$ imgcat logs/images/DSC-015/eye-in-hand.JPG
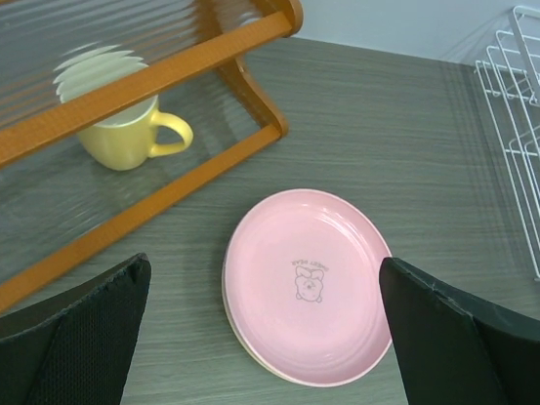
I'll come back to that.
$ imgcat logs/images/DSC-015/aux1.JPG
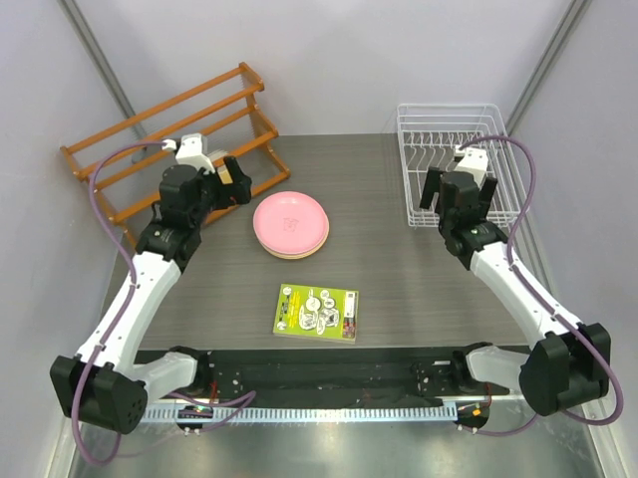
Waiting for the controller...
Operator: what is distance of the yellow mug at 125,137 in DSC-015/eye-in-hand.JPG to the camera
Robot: 0.341 m
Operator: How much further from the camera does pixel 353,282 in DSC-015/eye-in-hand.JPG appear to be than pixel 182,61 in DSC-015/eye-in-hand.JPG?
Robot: 0.107 m
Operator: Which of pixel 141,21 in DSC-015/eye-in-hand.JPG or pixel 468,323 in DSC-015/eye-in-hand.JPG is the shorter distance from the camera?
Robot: pixel 468,323 in DSC-015/eye-in-hand.JPG
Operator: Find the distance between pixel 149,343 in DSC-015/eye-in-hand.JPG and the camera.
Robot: 0.367 m
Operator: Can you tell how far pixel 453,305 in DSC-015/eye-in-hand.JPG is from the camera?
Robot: 0.093 m
